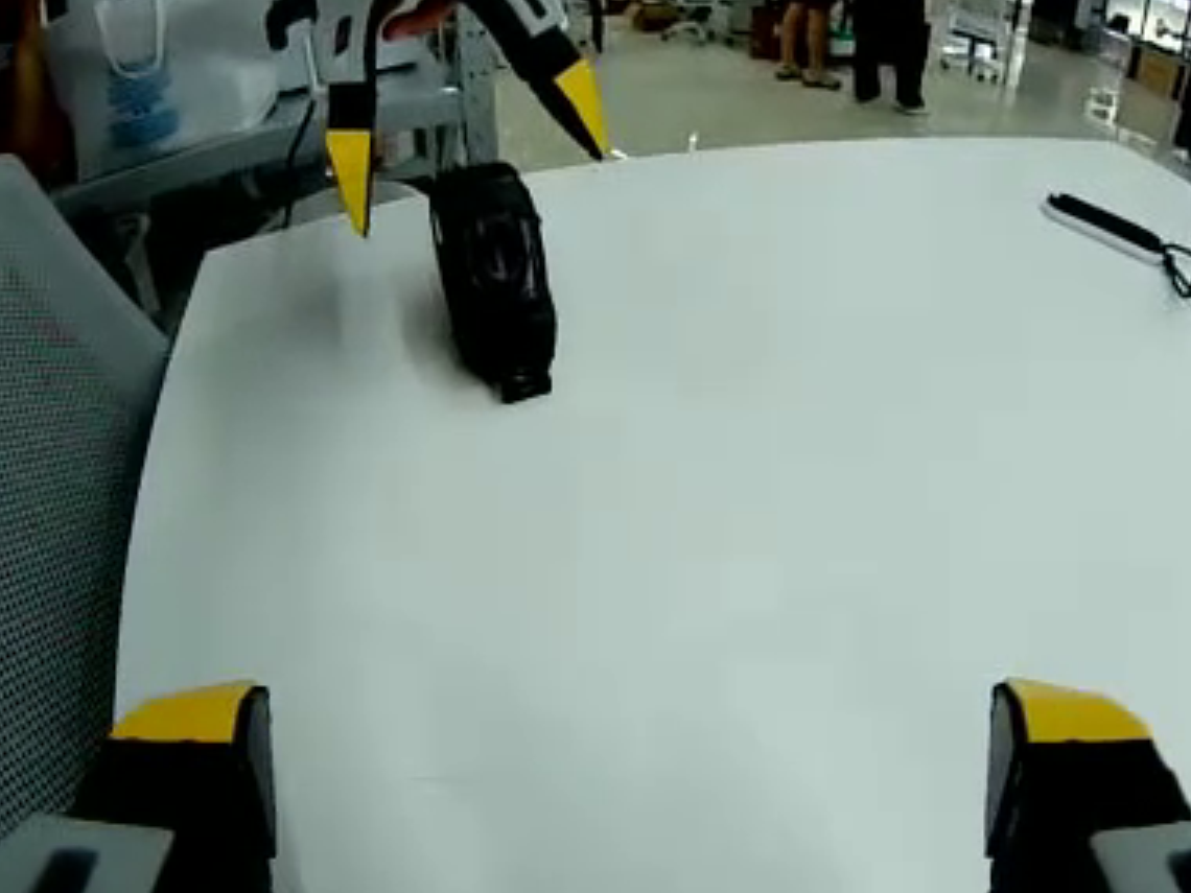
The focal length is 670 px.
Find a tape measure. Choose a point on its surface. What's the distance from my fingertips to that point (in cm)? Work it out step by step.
Where the fingertips would meet: at (653, 688), depth: about 12.5 cm
Tape measure: at (493, 274), depth: about 28.3 cm
Forward = object depth - fingertip depth = 28.3 - 12.5 = 15.8 cm
Right of the fingertips: about -6.5 cm
Down from the fingertips: about -11.0 cm
Straight-line distance = sqrt(forward^2 + right^2 + down^2) = sqrt(15.8^2 + (-6.5)^2 + (-11.0)^2) = 20.3 cm
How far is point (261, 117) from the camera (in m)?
0.809
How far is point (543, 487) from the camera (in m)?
0.258
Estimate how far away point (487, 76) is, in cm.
85.9
